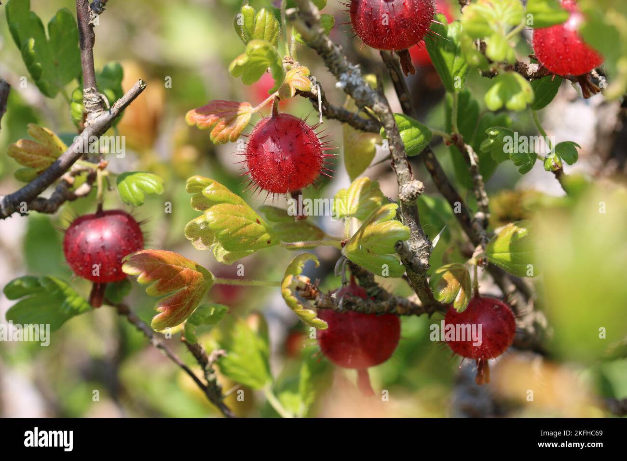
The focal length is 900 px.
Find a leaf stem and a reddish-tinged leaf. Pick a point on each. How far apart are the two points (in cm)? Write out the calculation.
Leaf stem: at (246, 282), depth ≈ 15.4 cm
Reddish-tinged leaf: at (170, 283), depth ≈ 14.4 cm
Gap across the image ≈ 1.1 cm
Depth gap = 15.4 - 14.4 = 1.0 cm
Straight-line distance = √(gap across the image² + depth gap²) = √(1.1² + 1.0²) = 1.5 cm
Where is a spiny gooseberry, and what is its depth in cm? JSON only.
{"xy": [359, 337], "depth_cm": 15.9}
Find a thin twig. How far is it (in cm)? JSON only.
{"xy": [174, 359], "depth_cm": 17.7}
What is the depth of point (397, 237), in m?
0.136
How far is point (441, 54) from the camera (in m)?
0.151
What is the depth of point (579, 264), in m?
0.096
